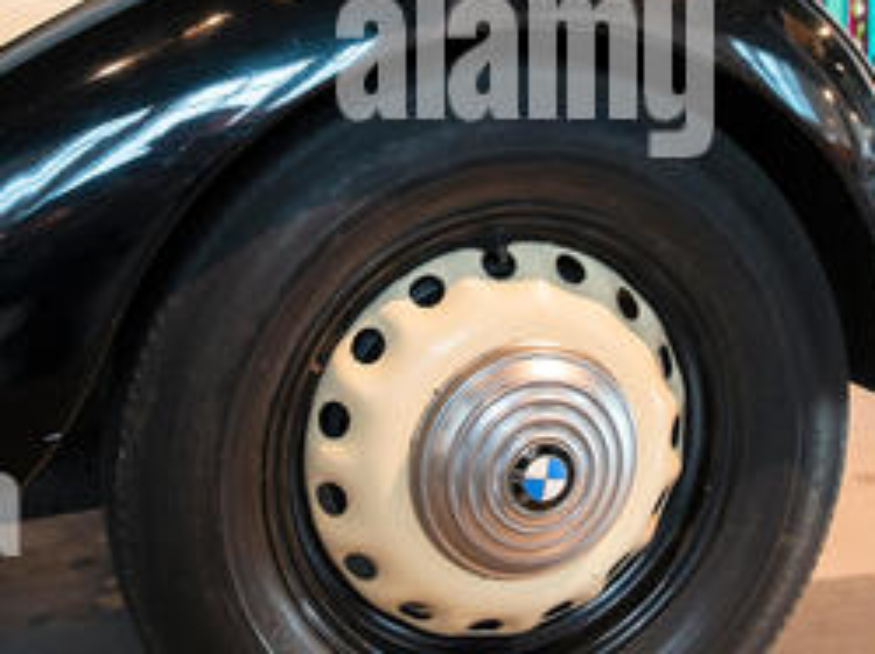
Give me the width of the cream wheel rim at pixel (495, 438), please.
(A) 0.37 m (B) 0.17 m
(A) 0.37 m
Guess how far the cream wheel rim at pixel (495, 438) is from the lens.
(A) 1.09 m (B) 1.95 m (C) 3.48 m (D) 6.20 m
(B) 1.95 m
